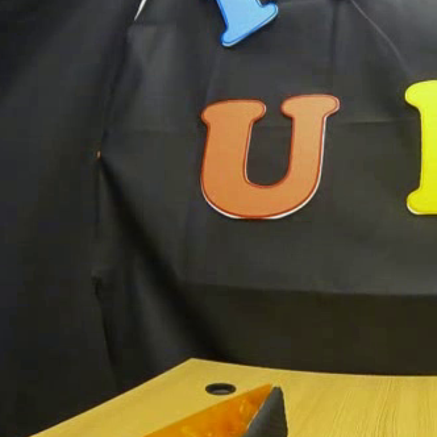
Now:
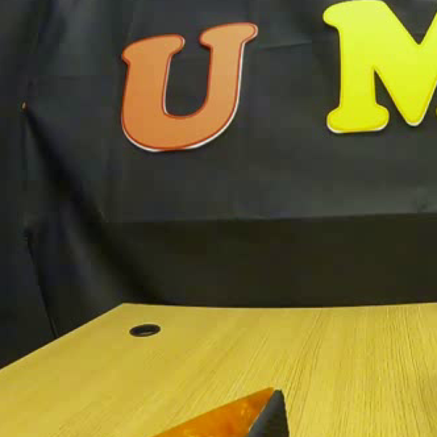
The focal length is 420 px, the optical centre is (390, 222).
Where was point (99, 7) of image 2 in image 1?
[176, 60]
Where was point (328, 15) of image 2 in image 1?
[409, 94]
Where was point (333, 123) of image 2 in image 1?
[413, 204]
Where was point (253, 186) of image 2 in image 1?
[335, 260]
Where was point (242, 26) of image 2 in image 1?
[324, 99]
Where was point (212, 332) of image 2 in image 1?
[292, 399]
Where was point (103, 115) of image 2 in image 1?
[182, 175]
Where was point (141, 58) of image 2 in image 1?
[221, 121]
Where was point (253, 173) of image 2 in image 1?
[335, 247]
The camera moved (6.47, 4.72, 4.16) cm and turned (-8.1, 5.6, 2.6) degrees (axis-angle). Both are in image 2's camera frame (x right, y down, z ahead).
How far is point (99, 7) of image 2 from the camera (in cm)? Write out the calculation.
Same point in image 1: (176, 60)
Lens distortion: too large to triangulate
Estimated depth ≈ 65.5 cm
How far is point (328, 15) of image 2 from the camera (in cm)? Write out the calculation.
Same point in image 1: (409, 94)
Lens distortion: too large to triangulate
Estimated depth ≈ 69.1 cm
